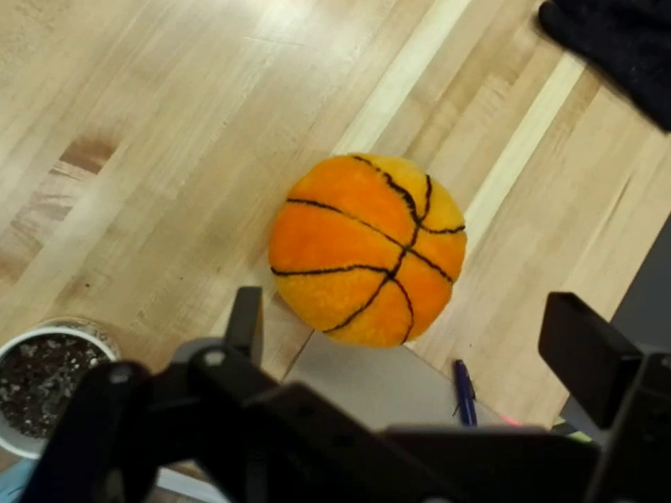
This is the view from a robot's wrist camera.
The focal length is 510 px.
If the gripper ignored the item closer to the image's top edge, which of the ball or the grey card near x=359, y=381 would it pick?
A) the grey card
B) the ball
A
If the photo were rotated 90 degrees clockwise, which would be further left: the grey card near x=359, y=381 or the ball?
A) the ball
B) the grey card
B
